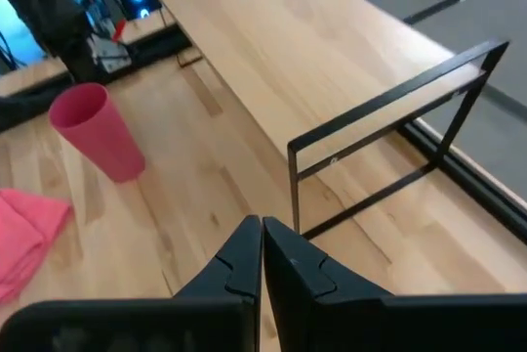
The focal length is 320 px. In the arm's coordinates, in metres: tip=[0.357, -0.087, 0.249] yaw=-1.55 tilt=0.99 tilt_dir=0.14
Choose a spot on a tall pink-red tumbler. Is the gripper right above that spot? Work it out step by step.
Tall pink-red tumbler: at (112, 141)
Where the gripper would land: (294, 343)
Error right in the picture: about -0.204 m
Error up in the picture: about 0.219 m
Picture right, in the arm's axes = (cos(yaw), sin(yaw)) = (cos(-1.55), sin(-1.55)) = (0.021, -1.000)
Picture up, in the arm's axes = (-sin(yaw), cos(yaw)) = (1.000, 0.021)
Move = error right * picture right + error up * picture up = -0.204 * (0.021, -1.000) + 0.219 * (1.000, 0.021) = (0.215, 0.209) m
New position = tip + move = (0.357, -0.087) + (0.215, 0.209) = (0.572, 0.122) m
Distance to move = sqrt(0.215^2 + 0.209^2) = 0.300 m
Lined up (within 0.02 m)? 0.300 >= 0.02, so no
